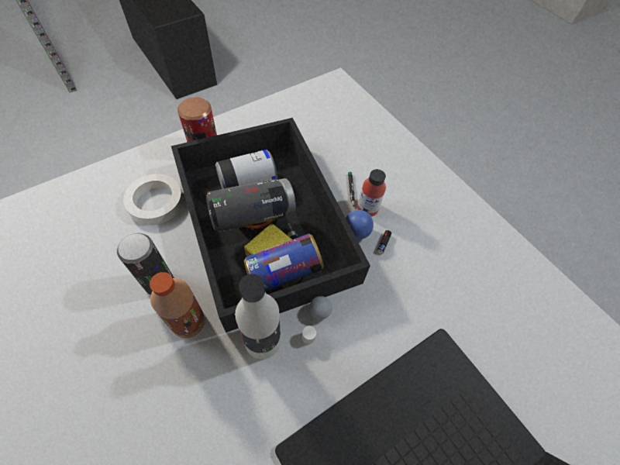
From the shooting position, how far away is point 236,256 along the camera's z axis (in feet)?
2.374

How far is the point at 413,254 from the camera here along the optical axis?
747 mm

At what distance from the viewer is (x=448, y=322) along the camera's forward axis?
67.7cm

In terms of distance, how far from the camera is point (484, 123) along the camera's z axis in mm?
2200

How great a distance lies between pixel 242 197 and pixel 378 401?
396mm

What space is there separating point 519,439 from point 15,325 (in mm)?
824

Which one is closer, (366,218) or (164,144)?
(366,218)

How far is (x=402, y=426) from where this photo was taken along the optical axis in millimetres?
576

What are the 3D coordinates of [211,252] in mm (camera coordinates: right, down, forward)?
(-187, 37, 725)

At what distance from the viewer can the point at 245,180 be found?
0.749 metres

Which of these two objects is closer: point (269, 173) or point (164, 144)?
point (269, 173)

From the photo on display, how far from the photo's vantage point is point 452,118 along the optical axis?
221.1cm

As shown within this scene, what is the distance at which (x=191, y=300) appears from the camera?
0.564m

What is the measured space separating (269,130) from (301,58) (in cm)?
185.1

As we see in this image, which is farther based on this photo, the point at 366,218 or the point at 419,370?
the point at 366,218

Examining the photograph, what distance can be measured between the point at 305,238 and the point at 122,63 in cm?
228.2

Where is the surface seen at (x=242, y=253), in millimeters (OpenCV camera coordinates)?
(-129, 40, 727)

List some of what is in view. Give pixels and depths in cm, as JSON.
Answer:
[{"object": "ball", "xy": [320, 308], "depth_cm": 64.0}, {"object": "can", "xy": [246, 169], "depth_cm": 74.6}, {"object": "jar", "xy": [250, 204], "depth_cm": 65.8}]
